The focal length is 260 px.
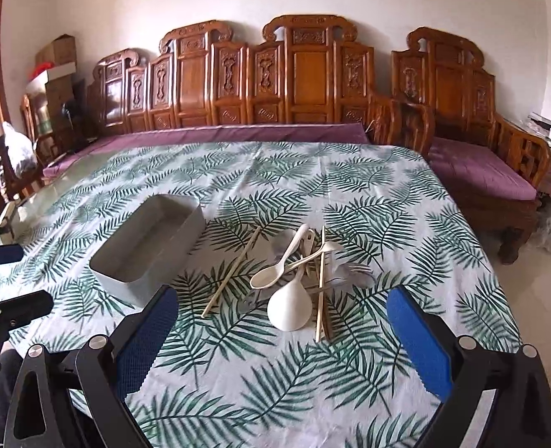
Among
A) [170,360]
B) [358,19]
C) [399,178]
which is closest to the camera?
[170,360]

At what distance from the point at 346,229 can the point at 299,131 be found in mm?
891

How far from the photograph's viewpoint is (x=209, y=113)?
140.0 centimetres

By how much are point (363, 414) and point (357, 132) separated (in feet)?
3.912

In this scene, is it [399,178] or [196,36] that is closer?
[399,178]

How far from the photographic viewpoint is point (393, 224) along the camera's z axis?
0.436 metres

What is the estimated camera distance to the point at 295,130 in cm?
121.3

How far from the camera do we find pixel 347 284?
33.8 centimetres

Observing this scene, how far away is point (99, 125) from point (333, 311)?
83.83 inches

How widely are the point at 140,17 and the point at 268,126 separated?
4.227ft

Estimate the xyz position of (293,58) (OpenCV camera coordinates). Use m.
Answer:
(0.090, -0.896, 1.189)

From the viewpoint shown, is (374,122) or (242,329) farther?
(374,122)

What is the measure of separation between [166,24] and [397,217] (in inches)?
69.20

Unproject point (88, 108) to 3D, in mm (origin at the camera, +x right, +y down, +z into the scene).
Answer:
(-1528, -916, 1526)

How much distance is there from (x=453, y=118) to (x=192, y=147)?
1365mm

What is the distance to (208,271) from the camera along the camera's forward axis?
0.372m

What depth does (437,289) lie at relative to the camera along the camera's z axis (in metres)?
0.311

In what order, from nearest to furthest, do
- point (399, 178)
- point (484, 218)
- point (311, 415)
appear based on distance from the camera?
point (311, 415) < point (399, 178) < point (484, 218)

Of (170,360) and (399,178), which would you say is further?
(399,178)

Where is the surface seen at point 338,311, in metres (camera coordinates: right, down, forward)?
(0.079, 0.111, 0.306)

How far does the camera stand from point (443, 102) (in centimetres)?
109.3

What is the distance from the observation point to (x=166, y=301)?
0.104 m

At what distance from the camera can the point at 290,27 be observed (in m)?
1.101
